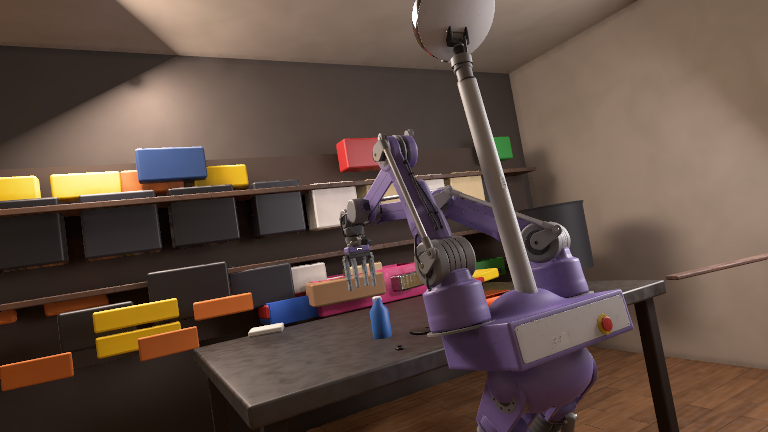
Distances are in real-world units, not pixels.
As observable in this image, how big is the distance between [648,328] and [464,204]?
1.155 metres

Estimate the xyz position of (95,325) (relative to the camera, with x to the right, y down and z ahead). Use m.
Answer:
(-1.251, 0.475, 2.003)

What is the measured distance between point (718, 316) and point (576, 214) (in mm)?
1082

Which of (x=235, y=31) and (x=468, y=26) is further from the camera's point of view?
(x=235, y=31)

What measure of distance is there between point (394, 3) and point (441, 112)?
4.031 feet

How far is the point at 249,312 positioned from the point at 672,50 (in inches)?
121.33

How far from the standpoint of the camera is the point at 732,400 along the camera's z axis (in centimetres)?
234.7

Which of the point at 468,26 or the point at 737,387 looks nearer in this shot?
the point at 468,26

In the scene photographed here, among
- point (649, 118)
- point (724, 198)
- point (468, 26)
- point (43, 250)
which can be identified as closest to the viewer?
point (468, 26)

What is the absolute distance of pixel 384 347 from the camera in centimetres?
154.5

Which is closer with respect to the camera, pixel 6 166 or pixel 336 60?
pixel 6 166

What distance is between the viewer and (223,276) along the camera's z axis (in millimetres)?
2404

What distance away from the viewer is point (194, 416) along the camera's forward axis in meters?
2.593

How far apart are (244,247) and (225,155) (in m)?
0.595

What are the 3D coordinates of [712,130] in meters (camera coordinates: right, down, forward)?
(1.975, -0.514, 2.778)

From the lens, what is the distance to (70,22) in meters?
2.299

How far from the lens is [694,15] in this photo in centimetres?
279.5

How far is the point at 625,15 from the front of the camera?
10.376 ft

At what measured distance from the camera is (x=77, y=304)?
224.2 centimetres

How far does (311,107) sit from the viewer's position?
318.5 cm

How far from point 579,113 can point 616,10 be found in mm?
736

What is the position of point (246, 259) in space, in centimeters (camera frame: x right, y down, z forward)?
(-81.7, 25.8, 274.5)

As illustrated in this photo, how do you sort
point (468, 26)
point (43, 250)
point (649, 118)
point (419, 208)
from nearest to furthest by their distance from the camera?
point (419, 208), point (468, 26), point (43, 250), point (649, 118)
